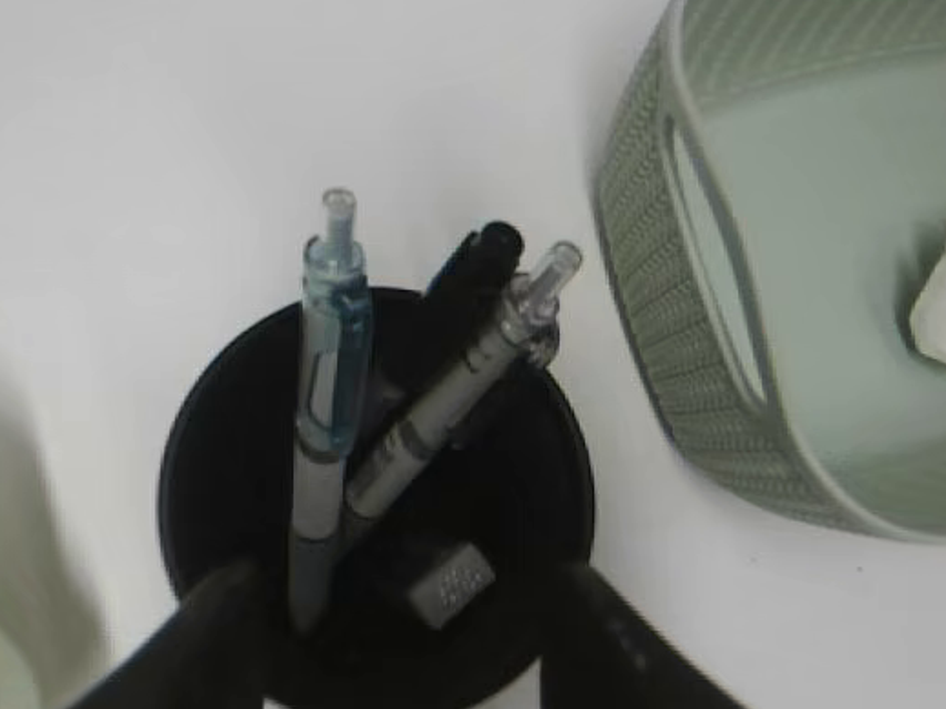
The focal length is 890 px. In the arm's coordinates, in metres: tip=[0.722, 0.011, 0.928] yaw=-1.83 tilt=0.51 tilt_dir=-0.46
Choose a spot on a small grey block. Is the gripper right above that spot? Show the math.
Small grey block: at (449, 584)
Going straight down, the gripper lands at: (356, 592)
Error right in the picture: about 0.018 m
Error up in the picture: about 0.003 m
Picture right, in the arm's axes = (cos(yaw), sin(yaw)) = (cos(-1.83), sin(-1.83)) = (-0.256, -0.967)
Picture up, in the arm's axes = (-sin(yaw), cos(yaw)) = (0.967, -0.256)
Move = error right * picture right + error up * picture up = 0.018 * (-0.256, -0.967) + 0.003 * (0.967, -0.256) = (-0.002, -0.018) m
New position = tip + move = (0.722, 0.011) + (-0.002, -0.018) = (0.720, -0.007) m
Length of the move = sqrt((-0.002)^2 + (-0.018)^2) = 0.018 m
Lined up (within 0.02 m)? 0.018 < 0.02, so yes
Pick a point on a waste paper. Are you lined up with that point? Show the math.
Waste paper: at (945, 297)
Going straight down, the gripper lands at: (356, 592)
Error right in the picture: about 0.186 m
Error up in the picture: about 0.084 m
Picture right, in the arm's axes = (cos(yaw), sin(yaw)) = (cos(-1.83), sin(-1.83)) = (-0.256, -0.967)
Picture up, in the arm's axes = (-sin(yaw), cos(yaw)) = (0.967, -0.256)
Move = error right * picture right + error up * picture up = 0.186 * (-0.256, -0.967) + 0.084 * (0.967, -0.256) = (0.034, -0.201) m
New position = tip + move = (0.722, 0.011) + (0.034, -0.201) = (0.756, -0.190) m
Length of the move = sqrt(0.034^2 + (-0.201)^2) = 0.204 m
Lined up (within 0.02 m)? 0.204 >= 0.02, so no
